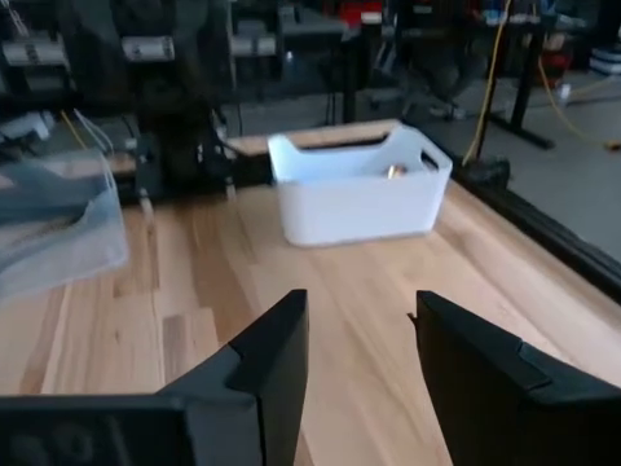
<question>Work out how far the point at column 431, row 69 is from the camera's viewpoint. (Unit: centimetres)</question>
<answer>309.7 cm</answer>
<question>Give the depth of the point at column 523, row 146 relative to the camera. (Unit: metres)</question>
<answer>2.850 m</answer>
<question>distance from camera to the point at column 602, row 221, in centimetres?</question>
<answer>204.3 cm</answer>
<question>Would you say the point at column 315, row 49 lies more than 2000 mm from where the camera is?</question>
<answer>no</answer>
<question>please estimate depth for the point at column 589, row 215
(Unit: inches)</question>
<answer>82.3 in</answer>
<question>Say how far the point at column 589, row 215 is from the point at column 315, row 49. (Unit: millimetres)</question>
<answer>1866 mm</answer>
